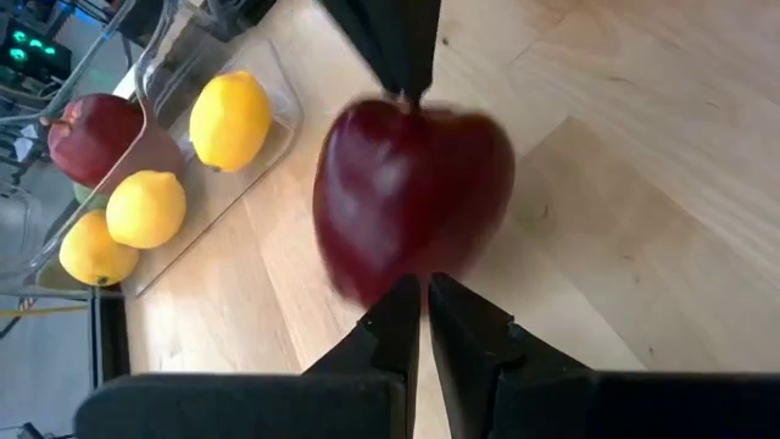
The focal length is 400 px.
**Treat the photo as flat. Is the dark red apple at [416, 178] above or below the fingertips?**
Above

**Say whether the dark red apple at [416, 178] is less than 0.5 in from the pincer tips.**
No

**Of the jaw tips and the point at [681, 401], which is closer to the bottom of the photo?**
The point at [681, 401]

